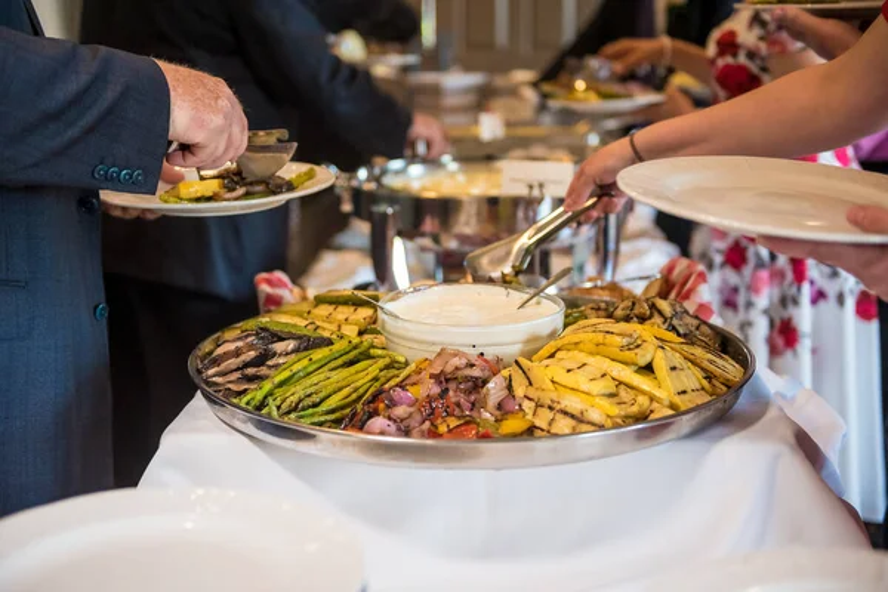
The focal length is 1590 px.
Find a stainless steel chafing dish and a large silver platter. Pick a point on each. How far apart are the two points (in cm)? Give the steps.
Stainless steel chafing dish: at (453, 213), depth ≈ 222.7 cm
Large silver platter: at (477, 446), depth ≈ 143.4 cm
Gap across the image ≈ 25.1 cm
Depth gap = 222.7 - 143.4 = 79.3 cm
Straight-line distance = sqrt(gap across the image^2 + depth gap^2) = sqrt(25.1^2 + 79.3^2) = 83.2 cm
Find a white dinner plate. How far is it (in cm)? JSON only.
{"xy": [224, 207], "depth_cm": 179.6}
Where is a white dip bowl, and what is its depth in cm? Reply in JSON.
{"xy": [469, 320], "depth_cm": 170.7}
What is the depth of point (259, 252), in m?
2.702
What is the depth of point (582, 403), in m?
1.494
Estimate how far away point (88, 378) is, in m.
1.879
